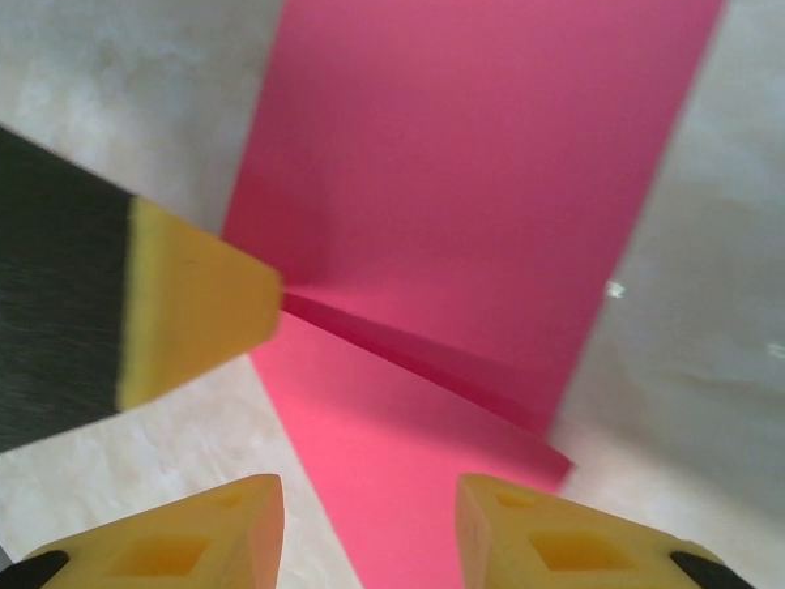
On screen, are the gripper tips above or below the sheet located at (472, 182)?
below
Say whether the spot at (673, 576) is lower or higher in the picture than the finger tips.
lower
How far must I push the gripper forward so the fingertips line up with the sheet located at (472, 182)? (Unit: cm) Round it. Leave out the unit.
7
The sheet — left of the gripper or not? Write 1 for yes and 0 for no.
0
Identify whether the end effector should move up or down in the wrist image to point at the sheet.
up
